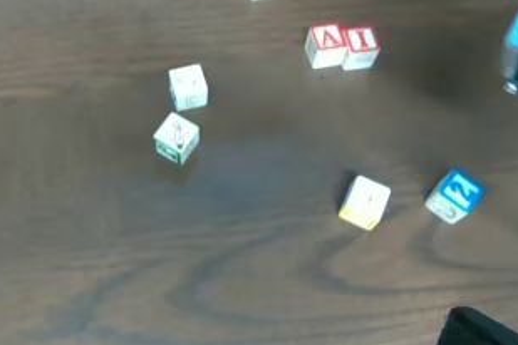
Measure the width of the plain pale block at (362,213) from the image. Answer: About 3.2 centimetres across.
Determine whether the plain pale block at (362,213) or the red-bordered cube at (324,41) is closer to the camera. Answer: The plain pale block is the nearer one.
How far would I have to move to get from the red-bordered cube at (324,41) to the plain pale block at (362,213) in a straight line? Answer: 17.3 centimetres
